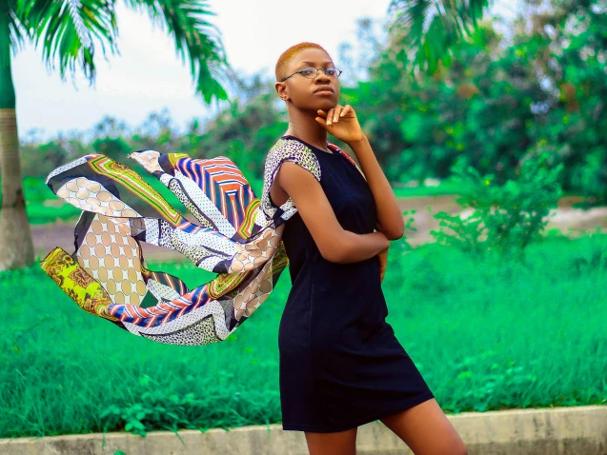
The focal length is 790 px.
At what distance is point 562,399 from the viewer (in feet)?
13.8

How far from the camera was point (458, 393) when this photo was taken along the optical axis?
4.22 meters

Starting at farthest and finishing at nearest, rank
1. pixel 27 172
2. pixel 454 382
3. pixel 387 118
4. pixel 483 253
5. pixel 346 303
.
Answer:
pixel 387 118 > pixel 27 172 > pixel 483 253 > pixel 454 382 > pixel 346 303

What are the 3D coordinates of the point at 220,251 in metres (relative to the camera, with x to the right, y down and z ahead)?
(-0.27, 0.08, 2.62)

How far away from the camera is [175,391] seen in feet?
14.0

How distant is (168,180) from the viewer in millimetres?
2857

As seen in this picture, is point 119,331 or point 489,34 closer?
point 119,331

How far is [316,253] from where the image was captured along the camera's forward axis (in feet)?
7.92

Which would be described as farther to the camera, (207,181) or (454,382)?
(454,382)

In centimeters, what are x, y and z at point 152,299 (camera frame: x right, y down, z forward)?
(-56, 27, 294)

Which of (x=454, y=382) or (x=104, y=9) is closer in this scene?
(x=454, y=382)

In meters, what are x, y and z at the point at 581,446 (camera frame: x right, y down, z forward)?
(1.42, 1.12, 4.03)

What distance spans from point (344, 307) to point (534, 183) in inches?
250

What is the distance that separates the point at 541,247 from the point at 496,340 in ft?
14.4

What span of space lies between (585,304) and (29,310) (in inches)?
176

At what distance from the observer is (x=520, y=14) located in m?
28.4

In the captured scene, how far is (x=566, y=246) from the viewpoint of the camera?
29.9 ft

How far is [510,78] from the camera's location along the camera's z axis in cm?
2354

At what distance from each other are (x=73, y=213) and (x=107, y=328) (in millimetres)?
16648

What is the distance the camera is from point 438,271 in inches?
296

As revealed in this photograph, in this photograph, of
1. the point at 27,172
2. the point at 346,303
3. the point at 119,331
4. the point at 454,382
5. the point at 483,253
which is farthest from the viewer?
the point at 27,172

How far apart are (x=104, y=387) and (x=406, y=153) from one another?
27625mm

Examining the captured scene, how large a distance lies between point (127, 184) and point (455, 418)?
211cm
